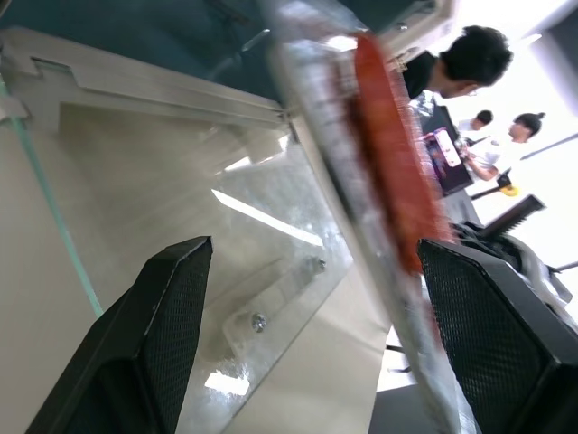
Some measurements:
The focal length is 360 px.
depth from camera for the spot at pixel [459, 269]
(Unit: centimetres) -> 8.2 centimetres
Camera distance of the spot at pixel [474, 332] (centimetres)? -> 7.4 centimetres
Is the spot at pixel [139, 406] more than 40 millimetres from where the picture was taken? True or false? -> true
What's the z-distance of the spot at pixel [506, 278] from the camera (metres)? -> 0.071 metres
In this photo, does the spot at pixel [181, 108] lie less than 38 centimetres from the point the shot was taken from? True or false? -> true
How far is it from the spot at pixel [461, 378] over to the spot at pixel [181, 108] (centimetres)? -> 19.6 centimetres
